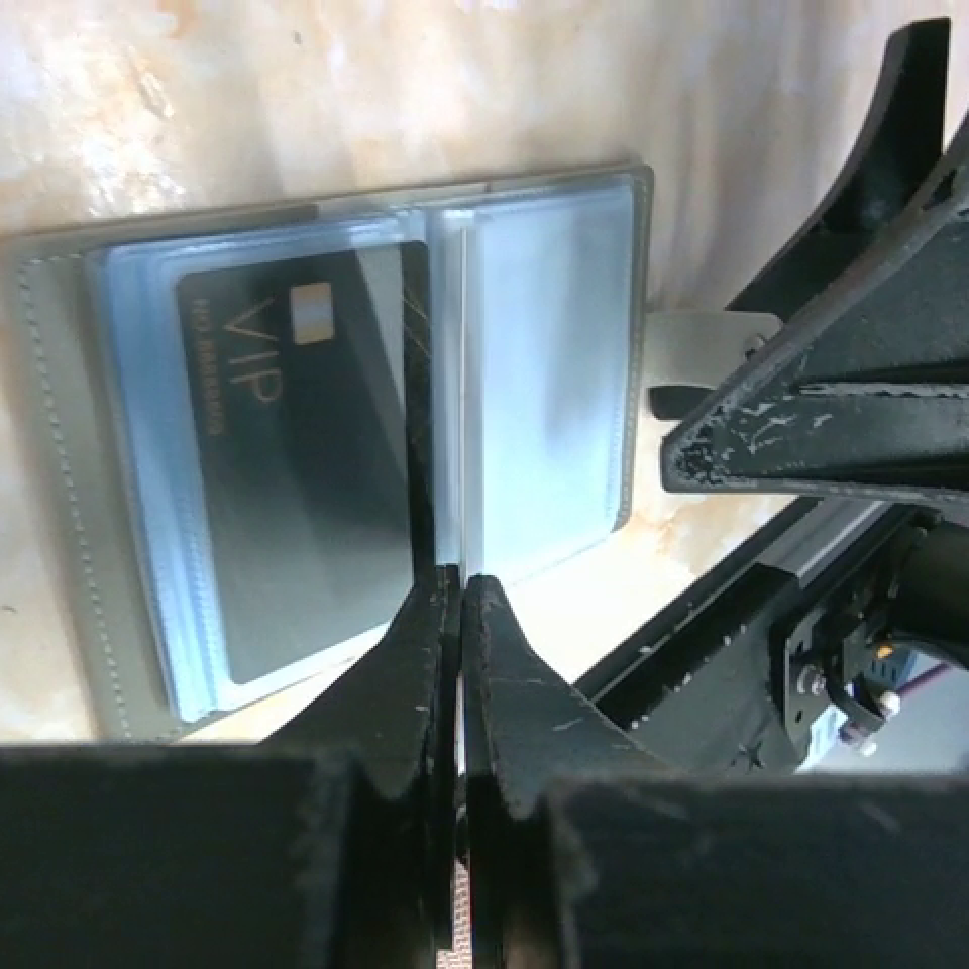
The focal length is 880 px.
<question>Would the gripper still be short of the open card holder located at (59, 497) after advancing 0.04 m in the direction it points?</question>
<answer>No.</answer>
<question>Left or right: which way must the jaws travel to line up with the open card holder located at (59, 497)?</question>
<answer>Left.</answer>
